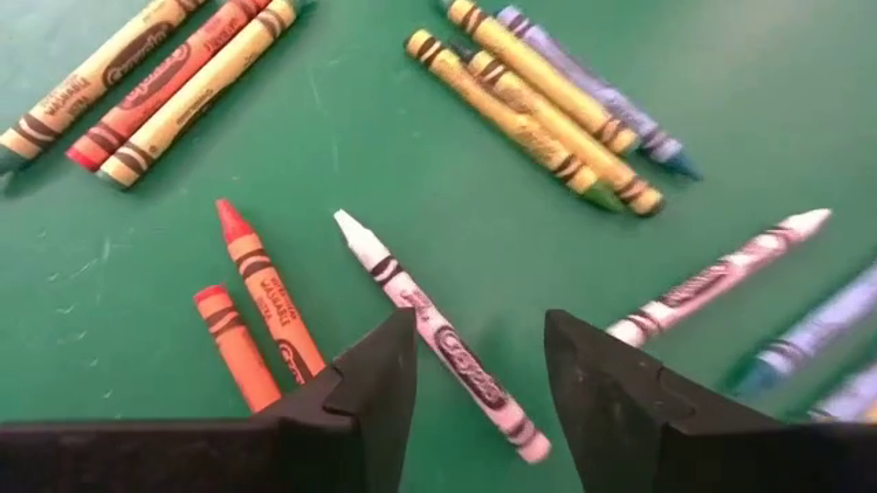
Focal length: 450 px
Right or left: which direction should I push the red crayon @ <96, 145> to close its gap with the photo's centre line?
1) right
2) left
1
If the photo were rotated 90 degrees clockwise, would the white crayon @ <498, 404> appear below or above the red crayon @ <96, 145>?
1) below
2) above
1
If I put my fingers on the left side of the white crayon @ <498, 404>, from the camera's view, are they between the white crayon @ <498, 404> and the red-orange crayon @ <229, 333>?
1) no
2) yes
2
